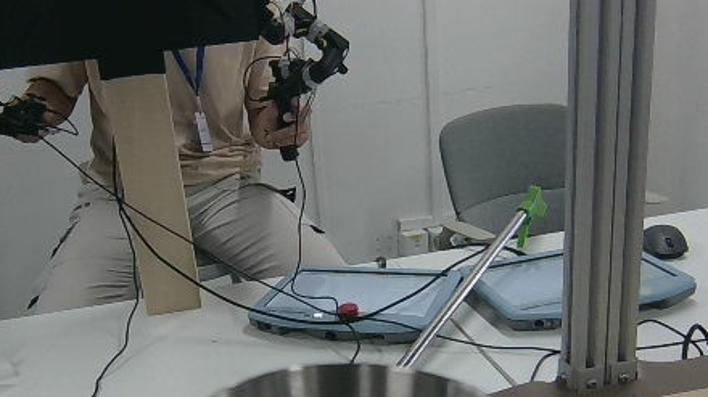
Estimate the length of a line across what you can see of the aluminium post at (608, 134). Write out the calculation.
Physical size ≈ 6.9 cm
Opposite edges: (569, 134), (648, 136)
Size in pixels = √((648 − 569)² + (136 − 134)²) = 79 px
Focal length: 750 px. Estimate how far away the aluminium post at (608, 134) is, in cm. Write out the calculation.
Distance = focal length × physical size / size in pixels = 750 × 6.9 / 79 = 65.5 cm
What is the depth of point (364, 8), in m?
2.469
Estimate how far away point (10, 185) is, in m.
2.416
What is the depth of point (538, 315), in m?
1.053
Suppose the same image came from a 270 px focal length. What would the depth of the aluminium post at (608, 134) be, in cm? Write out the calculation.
Distance = focal length × physical size / size in pixels = 270 × 6.9 / 79 = 23.6 cm
